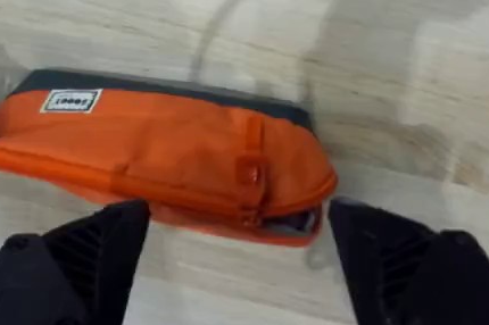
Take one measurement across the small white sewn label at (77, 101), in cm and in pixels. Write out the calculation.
True span ≈ 3.6 cm
Endpoints: (44, 102), (98, 101)
Span in pixels = √((98 − 44)² + (102 − 101)²) = 54 px
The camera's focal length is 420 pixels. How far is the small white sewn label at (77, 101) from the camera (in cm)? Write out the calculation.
Distance = focal length × true span / span in pixels = 420 × 3.6 / 54 = 28.0 cm
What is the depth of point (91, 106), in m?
0.261
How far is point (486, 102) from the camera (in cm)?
27.3
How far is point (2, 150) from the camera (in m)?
0.232
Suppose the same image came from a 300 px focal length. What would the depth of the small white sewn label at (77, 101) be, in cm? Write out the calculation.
Distance = focal length × true span / span in pixels = 300 × 3.6 / 54 = 20.0 cm
